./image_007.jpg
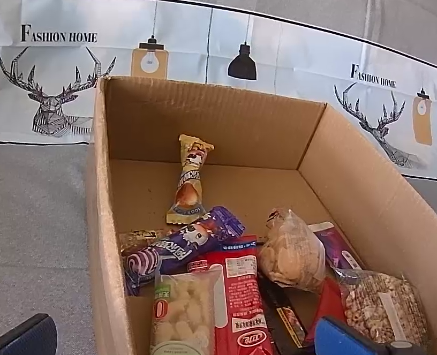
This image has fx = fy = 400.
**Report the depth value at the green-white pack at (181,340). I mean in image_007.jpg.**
24.0 cm

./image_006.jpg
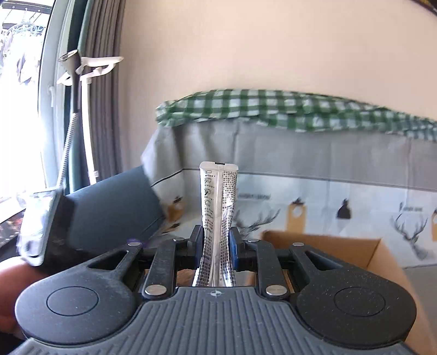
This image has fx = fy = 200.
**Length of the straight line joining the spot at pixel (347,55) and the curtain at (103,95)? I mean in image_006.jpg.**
114.6 cm

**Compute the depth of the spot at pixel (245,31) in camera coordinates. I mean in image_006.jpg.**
69.6 cm

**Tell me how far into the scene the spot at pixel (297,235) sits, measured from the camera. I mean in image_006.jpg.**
37.9 cm

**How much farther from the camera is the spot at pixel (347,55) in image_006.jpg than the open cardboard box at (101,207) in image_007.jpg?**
35.2 cm

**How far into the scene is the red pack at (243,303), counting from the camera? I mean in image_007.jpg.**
29.5 cm

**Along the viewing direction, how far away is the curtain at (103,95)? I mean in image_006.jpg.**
85.9 cm

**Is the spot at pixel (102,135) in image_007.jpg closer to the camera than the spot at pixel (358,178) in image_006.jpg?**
yes

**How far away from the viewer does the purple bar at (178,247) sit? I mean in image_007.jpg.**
32.3 cm

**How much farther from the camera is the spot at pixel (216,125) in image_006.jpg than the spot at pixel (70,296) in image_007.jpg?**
36.0 cm

